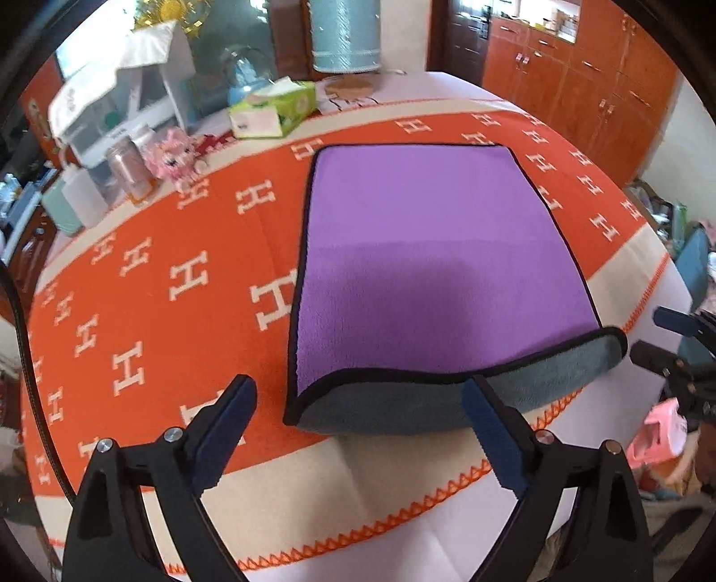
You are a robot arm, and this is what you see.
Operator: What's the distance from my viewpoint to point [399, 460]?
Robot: around 0.162 meters
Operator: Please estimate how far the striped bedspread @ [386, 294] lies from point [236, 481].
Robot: striped bedspread not found
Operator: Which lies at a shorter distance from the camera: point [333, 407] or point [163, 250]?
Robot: point [333, 407]
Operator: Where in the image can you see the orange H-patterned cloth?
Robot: [179, 278]
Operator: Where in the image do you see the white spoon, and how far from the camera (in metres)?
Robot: white spoon not visible
